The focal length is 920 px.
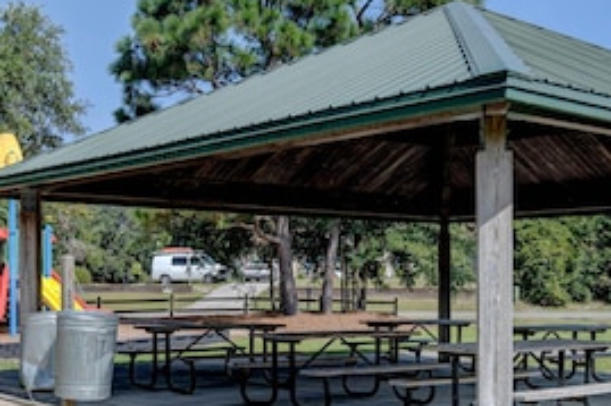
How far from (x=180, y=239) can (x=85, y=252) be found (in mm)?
5631

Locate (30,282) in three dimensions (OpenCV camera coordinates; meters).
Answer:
(-3.34, 0.98, 11.31)

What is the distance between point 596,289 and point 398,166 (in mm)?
26750

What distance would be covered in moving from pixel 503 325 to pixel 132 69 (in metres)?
18.5

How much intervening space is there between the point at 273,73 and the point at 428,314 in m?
19.2

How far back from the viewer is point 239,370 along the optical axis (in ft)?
33.2

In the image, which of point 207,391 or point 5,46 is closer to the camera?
point 207,391

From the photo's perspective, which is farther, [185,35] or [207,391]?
[185,35]

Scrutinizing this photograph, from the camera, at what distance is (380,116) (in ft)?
20.2

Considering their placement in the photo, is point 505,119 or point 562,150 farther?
point 562,150

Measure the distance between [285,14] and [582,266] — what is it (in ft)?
62.6

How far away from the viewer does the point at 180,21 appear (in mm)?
21639

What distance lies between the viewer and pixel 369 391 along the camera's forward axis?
11.0 m

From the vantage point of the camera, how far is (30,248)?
11.6 m

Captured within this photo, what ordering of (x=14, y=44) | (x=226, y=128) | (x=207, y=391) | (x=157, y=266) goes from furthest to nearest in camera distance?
(x=157, y=266) → (x=14, y=44) → (x=207, y=391) → (x=226, y=128)

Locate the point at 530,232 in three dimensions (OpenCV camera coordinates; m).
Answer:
(8.94, 1.19, 36.35)

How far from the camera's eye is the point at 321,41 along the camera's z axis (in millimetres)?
23466

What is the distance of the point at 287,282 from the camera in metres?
23.9

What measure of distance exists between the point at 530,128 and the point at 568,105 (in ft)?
12.4

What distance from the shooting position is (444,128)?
1063 cm

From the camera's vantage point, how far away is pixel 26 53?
2648cm

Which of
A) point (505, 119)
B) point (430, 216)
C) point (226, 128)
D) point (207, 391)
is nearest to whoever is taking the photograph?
point (505, 119)

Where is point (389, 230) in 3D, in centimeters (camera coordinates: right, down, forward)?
(256, 85, 2799)
